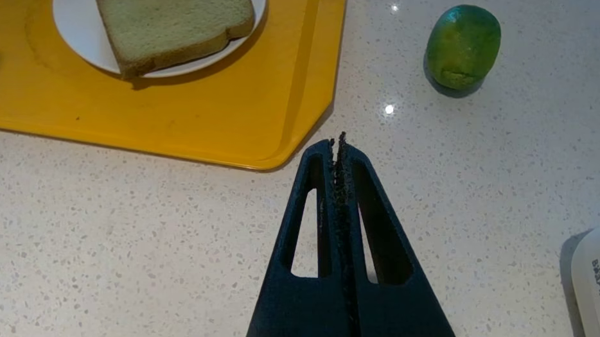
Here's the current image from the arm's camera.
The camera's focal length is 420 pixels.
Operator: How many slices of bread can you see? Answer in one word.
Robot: One
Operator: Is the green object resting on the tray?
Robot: No, it's on the countertop.
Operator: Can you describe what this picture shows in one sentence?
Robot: A dark gripper points over a speckled pale countertop that holds a yellow tray with a slice of bread on a white plate, a green fruit-like object, and part of a white object at the right edge.
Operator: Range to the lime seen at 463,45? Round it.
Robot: 34 cm
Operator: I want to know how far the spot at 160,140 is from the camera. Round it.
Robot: 34 cm
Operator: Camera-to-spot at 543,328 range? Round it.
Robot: 30 cm
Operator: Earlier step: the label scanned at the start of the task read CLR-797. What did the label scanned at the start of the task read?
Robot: CLR-797
